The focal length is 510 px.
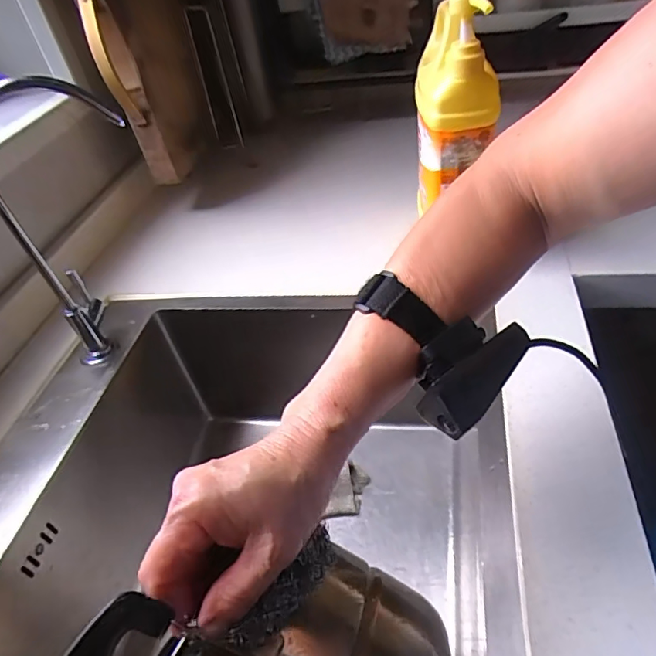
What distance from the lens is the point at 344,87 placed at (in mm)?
962

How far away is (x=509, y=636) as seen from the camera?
0.286m

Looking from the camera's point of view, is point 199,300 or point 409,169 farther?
point 409,169

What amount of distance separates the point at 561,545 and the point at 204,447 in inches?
18.79

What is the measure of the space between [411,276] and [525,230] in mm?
73

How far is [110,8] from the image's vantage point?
0.611 m

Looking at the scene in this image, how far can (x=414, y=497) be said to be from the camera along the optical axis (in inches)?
22.31

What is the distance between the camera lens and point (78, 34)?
2.069 ft

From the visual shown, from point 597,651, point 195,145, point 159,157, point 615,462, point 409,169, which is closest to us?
point 597,651

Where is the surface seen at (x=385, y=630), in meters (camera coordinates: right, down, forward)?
(0.035, 0.185, 0.294)

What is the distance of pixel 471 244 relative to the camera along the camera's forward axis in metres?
0.280

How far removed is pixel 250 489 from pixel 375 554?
0.347 metres

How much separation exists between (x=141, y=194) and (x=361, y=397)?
0.646 m

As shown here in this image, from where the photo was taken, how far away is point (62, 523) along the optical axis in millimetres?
609

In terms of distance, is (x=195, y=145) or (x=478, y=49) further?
(x=195, y=145)

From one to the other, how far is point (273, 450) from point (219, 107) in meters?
0.792

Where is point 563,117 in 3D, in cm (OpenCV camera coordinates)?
(11.8, -10.4, 25.8)

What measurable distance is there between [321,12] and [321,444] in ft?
2.764

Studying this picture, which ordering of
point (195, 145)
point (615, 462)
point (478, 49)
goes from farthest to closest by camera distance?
point (195, 145) → point (478, 49) → point (615, 462)

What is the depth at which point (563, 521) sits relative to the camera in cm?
33.4

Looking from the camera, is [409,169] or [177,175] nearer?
[177,175]

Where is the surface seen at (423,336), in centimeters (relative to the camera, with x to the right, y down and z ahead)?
(5.2, 0.5, 27.3)

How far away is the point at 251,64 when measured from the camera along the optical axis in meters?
1.059
